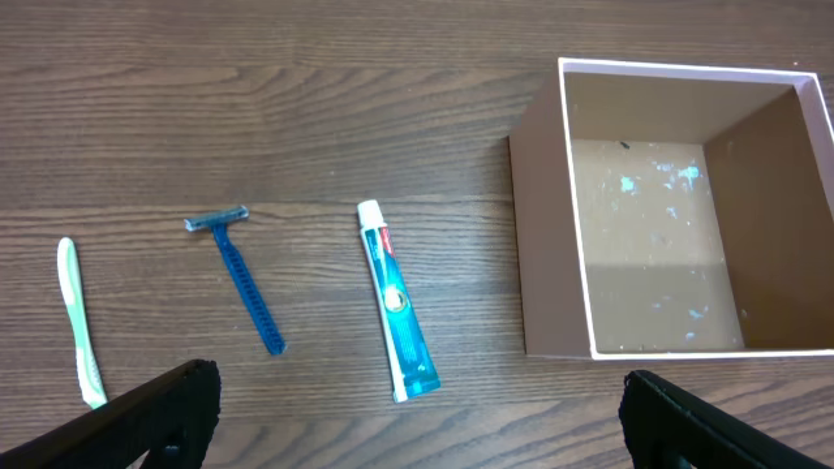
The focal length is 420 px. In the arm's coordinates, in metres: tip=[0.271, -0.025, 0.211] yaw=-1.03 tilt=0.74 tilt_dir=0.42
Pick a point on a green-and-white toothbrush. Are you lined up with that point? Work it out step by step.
Green-and-white toothbrush: at (65, 272)
Spot straight below the gripper: (382, 365)
Error right in the image ≈ -0.222 m
Error up in the image ≈ 0.059 m
Image right, in the arm's axes = (cos(yaw), sin(yaw)) = (cos(-1.03), sin(-1.03)) = (0.515, -0.857)
Image up, in the arm's axes = (-sin(yaw), cos(yaw)) = (0.857, 0.515)
Move = error right × image right + error up × image up = -0.222 × (0.515, -0.857) + 0.059 × (0.857, 0.515) = (-0.064, 0.221) m
Target = tip + move = (0.271, -0.025) + (-0.064, 0.221) = (0.207, 0.196) m
Distance to move = √((-0.064)² + 0.221²) = 0.230 m
Lined up (within 0.02 m)? 0.230 ≥ 0.02, so no
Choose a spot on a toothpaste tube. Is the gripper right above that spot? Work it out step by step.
Toothpaste tube: at (415, 378)
Spot straight below the gripper: (382, 365)
Error right in the image ≈ 0.023 m
Error up in the image ≈ -0.008 m
Image right, in the arm's axes = (cos(yaw), sin(yaw)) = (cos(-1.03), sin(-1.03)) = (0.515, -0.857)
Image up, in the arm's axes = (-sin(yaw), cos(yaw)) = (0.857, 0.515)
Move = error right × image right + error up × image up = 0.023 × (0.515, -0.857) + (-0.008) × (0.857, 0.515) = (0.005, -0.024) m
Target = tip + move = (0.271, -0.025) + (0.005, -0.024) = (0.276, -0.049) m
Distance to move = √(0.005² + (-0.024)²) = 0.025 m
Lined up (within 0.02 m)? 0.025 ≥ 0.02, so no
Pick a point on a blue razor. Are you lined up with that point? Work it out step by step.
Blue razor: at (215, 220)
Spot straight below the gripper: (382, 365)
Error right in the image ≈ -0.123 m
Error up in the image ≈ 0.098 m
Image right, in the arm's axes = (cos(yaw), sin(yaw)) = (cos(-1.03), sin(-1.03)) = (0.515, -0.857)
Image up, in the arm's axes = (-sin(yaw), cos(yaw)) = (0.857, 0.515)
Move = error right × image right + error up × image up = -0.123 × (0.515, -0.857) + 0.098 × (0.857, 0.515) = (0.021, 0.156) m
Target = tip + move = (0.271, -0.025) + (0.021, 0.156) = (0.292, 0.131) m
Distance to move = √(0.021² + 0.156²) = 0.157 m
Lined up (within 0.02 m)? 0.157 ≥ 0.02, so no
